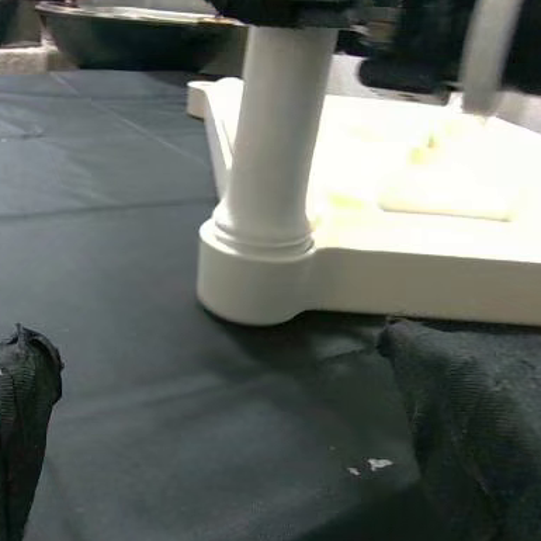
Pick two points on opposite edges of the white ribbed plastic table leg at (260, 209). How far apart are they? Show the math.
Actual span ≈ 12.7 cm
Edge pixels: (248, 321), (280, 28)
Apparent span = √((280 − 248)² + (321 − 28)²) = 295 px
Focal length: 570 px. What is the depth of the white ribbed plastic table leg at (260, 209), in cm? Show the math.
Depth = focal length × actual span / apparent span = 570 × 12.7 / 295 = 24.5 cm
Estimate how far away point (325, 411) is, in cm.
22.5
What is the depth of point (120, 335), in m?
0.257
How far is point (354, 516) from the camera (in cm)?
18.2
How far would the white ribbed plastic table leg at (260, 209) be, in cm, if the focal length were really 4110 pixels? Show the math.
Depth = focal length × actual span / apparent span = 4110 × 12.7 / 295 = 176.9 cm
